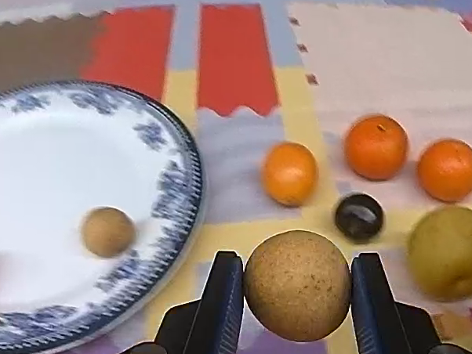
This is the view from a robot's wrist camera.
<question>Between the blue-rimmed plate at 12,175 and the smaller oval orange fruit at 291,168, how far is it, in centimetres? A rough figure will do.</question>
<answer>Just about 18 centimetres.</answer>
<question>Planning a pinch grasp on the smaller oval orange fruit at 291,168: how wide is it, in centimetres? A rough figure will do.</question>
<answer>About 3 centimetres, judging by the image.</answer>
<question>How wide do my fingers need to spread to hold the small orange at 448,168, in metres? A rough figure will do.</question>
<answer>I'd estimate 0.04 metres.</answer>
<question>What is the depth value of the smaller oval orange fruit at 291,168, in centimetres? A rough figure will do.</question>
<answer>Approximately 27 centimetres.</answer>
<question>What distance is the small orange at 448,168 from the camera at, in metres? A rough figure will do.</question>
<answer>About 0.28 metres from the camera.</answer>
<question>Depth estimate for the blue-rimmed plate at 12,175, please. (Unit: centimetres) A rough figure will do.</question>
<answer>I'd say 27 centimetres.</answer>
